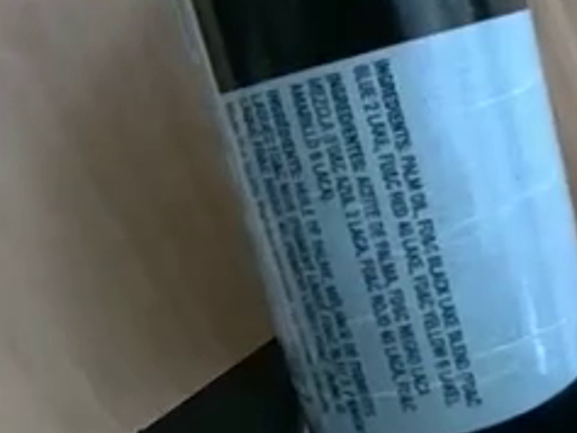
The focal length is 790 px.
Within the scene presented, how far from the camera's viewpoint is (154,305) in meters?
0.113

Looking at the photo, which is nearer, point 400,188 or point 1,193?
point 400,188

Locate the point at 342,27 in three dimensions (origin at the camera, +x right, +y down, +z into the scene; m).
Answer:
(0.005, -0.017, 0.073)

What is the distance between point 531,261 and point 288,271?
0.025 metres

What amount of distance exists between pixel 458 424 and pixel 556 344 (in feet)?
0.044

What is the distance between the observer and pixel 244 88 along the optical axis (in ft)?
0.260

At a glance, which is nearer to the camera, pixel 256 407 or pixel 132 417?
pixel 256 407

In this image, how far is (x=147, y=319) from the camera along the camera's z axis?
0.113m

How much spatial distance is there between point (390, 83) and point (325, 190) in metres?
0.012

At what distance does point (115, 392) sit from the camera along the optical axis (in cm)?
11.6

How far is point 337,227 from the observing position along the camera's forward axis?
77 millimetres

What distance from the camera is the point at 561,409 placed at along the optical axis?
80mm

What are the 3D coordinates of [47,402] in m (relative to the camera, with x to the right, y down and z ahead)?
(-0.034, 0.027, 0.118)

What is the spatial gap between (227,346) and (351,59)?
0.175 feet

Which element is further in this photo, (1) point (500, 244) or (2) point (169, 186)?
(2) point (169, 186)

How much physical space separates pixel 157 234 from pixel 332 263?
0.039m

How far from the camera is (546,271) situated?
3.09 inches

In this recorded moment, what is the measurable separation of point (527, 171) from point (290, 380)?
3.6 centimetres

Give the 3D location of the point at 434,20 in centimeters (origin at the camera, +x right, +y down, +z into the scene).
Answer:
(1.4, -1.8, 7.3)

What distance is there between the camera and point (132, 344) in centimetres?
11.4

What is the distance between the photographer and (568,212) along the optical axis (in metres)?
0.082
